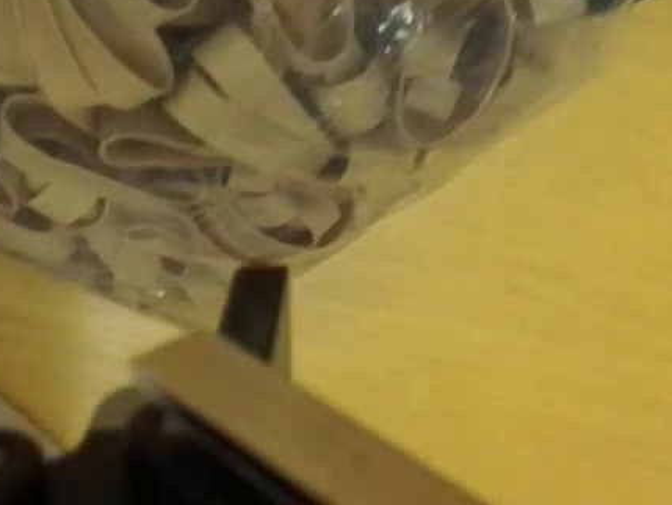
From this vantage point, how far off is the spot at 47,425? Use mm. 472 millimetres
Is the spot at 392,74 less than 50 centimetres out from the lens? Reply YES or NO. YES
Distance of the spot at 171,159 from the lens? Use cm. 31.3 centimetres
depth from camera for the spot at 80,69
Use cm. 29.0 centimetres
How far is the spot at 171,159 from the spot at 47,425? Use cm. 19.7 centimetres
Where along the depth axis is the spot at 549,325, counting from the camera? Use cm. 49.6 centimetres
